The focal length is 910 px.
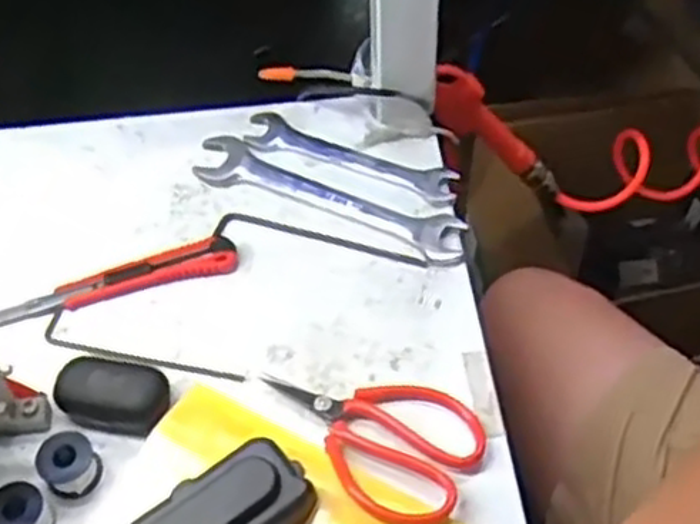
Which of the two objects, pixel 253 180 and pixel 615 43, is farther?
pixel 615 43

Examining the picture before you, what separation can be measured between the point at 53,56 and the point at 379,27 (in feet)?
4.014

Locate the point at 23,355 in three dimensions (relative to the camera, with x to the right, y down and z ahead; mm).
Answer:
(-195, 56, 550)

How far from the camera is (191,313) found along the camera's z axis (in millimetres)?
563

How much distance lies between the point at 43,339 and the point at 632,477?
38.6 centimetres

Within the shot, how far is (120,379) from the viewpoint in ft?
1.671

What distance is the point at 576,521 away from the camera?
0.619m

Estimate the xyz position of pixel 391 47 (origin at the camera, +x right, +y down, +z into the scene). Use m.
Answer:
(0.027, -0.141, 0.602)

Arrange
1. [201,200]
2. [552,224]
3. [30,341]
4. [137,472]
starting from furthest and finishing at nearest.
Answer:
[552,224]
[201,200]
[30,341]
[137,472]

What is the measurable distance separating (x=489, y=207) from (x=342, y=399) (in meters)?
0.611

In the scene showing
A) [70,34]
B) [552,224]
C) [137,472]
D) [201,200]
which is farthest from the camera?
[70,34]

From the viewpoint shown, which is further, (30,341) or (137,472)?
(30,341)

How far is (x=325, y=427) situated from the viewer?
51.2 cm

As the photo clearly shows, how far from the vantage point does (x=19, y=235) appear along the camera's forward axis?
60.1 cm

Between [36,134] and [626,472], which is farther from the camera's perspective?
[36,134]

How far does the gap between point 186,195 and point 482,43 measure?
24.27 inches

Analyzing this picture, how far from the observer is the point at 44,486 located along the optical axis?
49.1 centimetres

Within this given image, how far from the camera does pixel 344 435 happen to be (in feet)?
1.666

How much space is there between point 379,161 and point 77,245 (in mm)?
211

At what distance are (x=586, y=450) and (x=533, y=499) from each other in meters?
0.064

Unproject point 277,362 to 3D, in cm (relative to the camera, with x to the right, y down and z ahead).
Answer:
(-4.3, 6.0, 54.7)

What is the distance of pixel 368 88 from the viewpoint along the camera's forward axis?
62.6 centimetres

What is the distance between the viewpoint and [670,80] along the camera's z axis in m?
1.140
